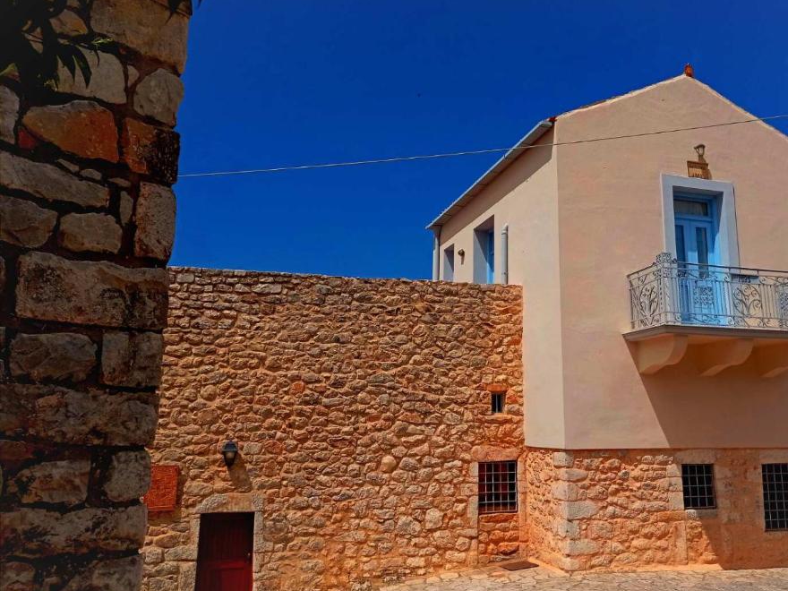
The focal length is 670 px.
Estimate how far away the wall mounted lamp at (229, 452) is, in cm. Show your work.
Edge pixels: (229, 439), (229, 468)
True size ≈ 36.5 cm
Size in pixels = 468 − 439 = 29 px
Depth = focal length × true size ÷ size in pixels = 670 × 36.5 ÷ 29 = 843.3 cm
